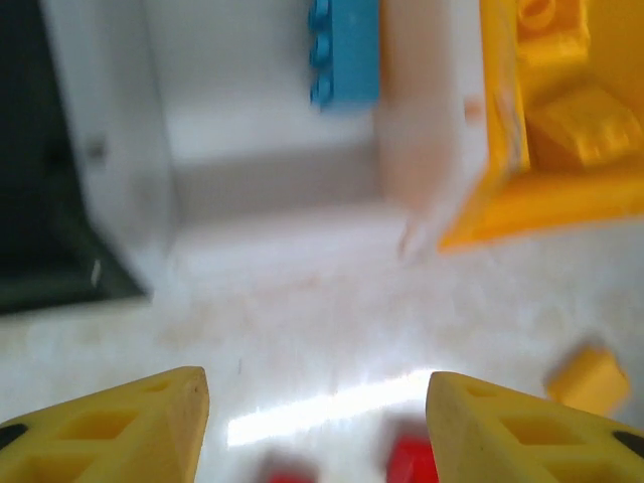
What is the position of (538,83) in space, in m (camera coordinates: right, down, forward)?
(0.116, -0.084, 0.204)

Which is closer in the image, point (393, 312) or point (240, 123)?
point (240, 123)

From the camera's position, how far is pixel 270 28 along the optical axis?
0.585ft

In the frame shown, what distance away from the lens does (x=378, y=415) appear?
22.4 centimetres

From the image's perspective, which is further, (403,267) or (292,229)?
(403,267)

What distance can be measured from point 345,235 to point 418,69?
0.067m

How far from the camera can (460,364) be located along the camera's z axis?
227 mm

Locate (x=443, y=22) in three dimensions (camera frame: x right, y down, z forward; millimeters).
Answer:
(41, -71, 124)

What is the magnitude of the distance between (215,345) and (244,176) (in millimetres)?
87

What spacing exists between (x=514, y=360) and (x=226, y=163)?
198mm

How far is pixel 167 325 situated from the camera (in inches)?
7.73

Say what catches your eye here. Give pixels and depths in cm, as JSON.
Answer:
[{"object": "white bin", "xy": [273, 176], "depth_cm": 19.0}]

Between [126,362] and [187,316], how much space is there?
0.038 meters

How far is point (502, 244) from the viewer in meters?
0.219

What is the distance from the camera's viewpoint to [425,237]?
0.164 metres

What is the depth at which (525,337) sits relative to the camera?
23.2cm

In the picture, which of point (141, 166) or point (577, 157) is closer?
point (141, 166)

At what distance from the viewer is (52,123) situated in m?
0.103
